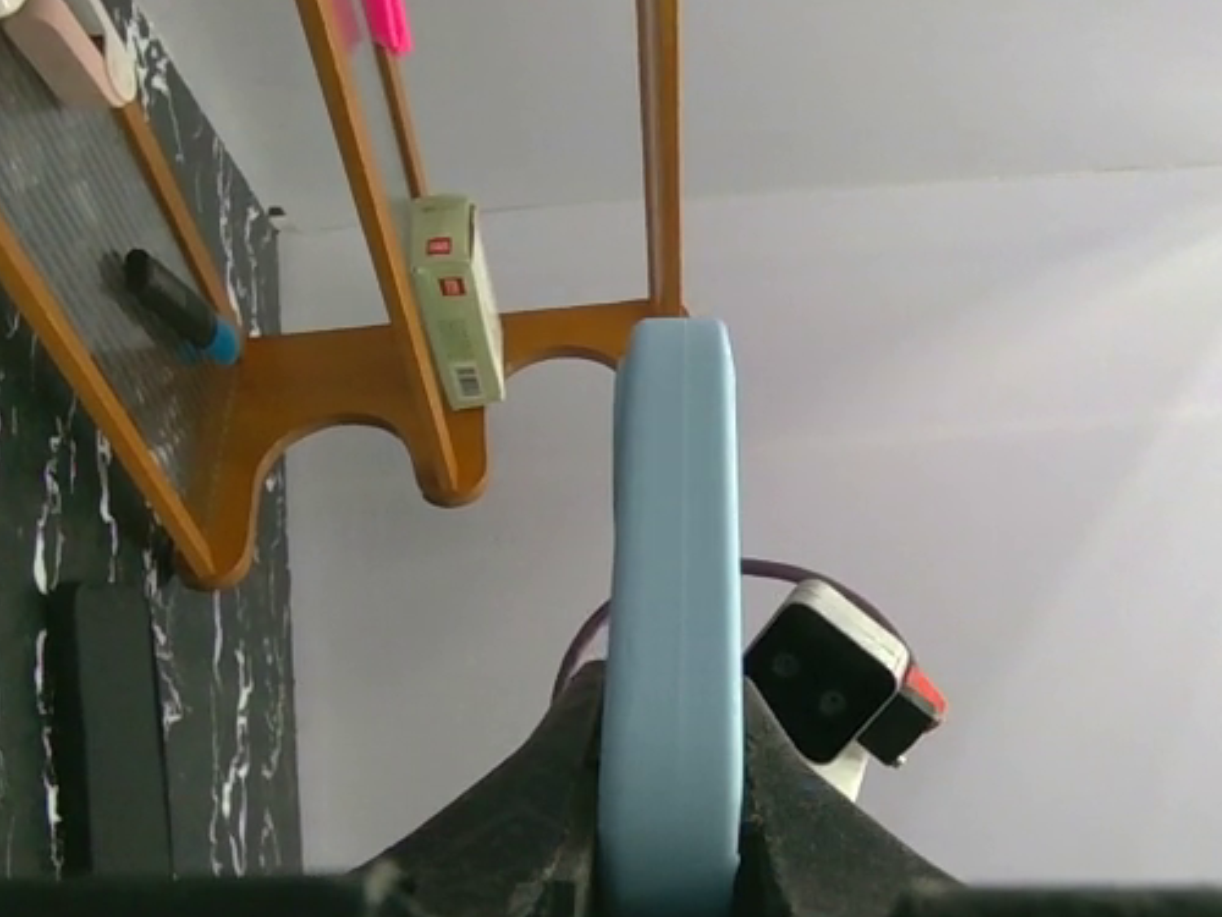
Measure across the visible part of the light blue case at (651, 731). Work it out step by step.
True span ≈ 1.3 cm
Endpoints: (601, 731), (740, 733)
Apparent span = sqrt((740 - 601)^2 + (733 - 731)^2) = 139 px
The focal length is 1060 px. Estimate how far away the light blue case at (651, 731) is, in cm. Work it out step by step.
Depth = focal length * true span / apparent span = 1060 * 1.3 / 139 = 9.9 cm
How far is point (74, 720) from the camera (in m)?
0.443
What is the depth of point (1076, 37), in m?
0.785
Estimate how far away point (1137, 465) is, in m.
0.893
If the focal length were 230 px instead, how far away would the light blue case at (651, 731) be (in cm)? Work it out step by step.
Depth = focal length * true span / apparent span = 230 * 1.3 / 139 = 2.2 cm
